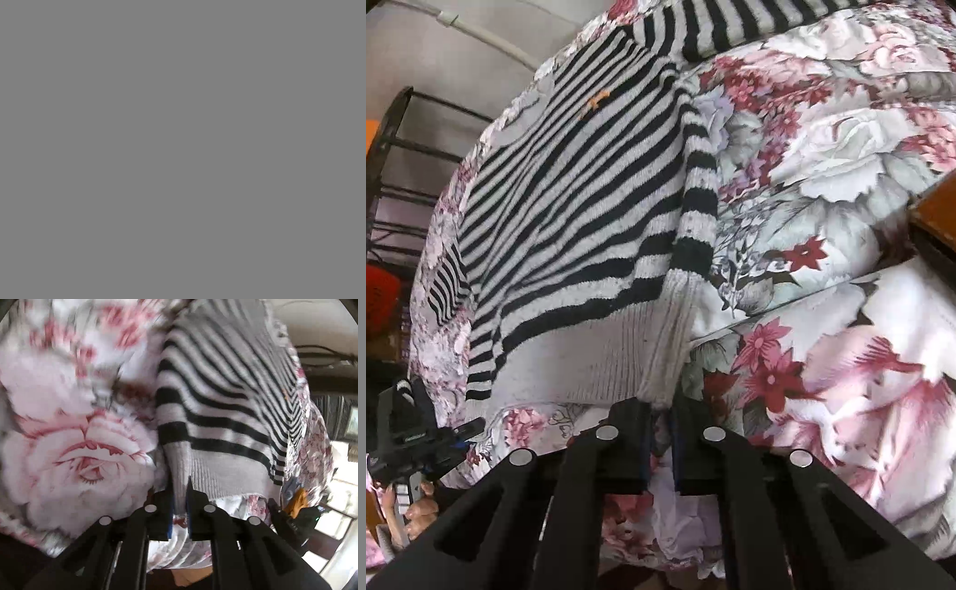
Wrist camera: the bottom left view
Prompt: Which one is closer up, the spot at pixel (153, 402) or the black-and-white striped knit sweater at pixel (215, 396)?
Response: the spot at pixel (153, 402)

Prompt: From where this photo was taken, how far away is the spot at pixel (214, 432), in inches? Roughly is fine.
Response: 5 inches

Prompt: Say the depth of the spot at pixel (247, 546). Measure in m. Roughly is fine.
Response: 0.05 meters

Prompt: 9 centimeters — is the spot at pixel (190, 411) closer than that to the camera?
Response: no

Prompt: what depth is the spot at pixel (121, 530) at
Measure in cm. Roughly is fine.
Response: 6 centimeters

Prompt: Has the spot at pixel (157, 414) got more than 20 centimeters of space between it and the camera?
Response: no

